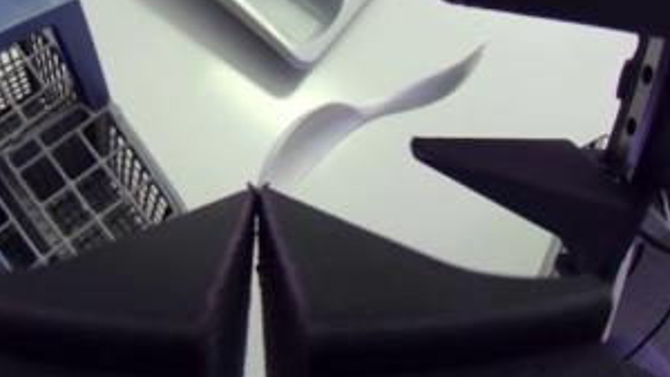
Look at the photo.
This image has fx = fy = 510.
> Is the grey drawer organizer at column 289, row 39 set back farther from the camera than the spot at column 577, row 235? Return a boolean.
True
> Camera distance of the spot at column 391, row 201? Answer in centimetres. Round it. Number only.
40
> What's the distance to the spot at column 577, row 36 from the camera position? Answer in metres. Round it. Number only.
0.55
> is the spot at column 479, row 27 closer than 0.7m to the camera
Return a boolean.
True
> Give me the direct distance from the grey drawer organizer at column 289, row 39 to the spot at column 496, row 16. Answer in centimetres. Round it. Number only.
26
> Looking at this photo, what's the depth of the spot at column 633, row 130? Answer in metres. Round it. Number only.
0.17
